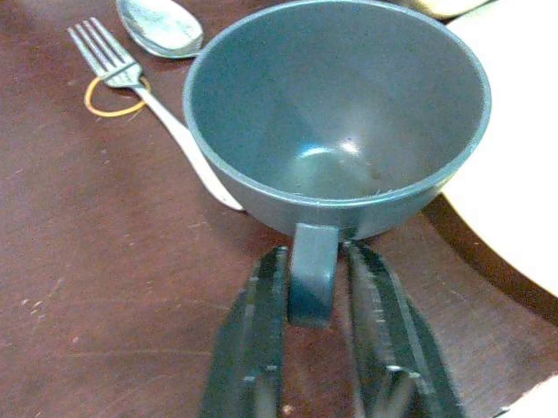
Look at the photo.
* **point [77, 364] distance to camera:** 14.9 centimeters
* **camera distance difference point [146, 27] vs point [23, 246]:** 6.3 centimeters
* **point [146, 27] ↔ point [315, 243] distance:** 22.0 centimeters
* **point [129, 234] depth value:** 18.0 centimeters
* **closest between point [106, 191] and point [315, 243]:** point [315, 243]
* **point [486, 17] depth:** 20.7 centimeters
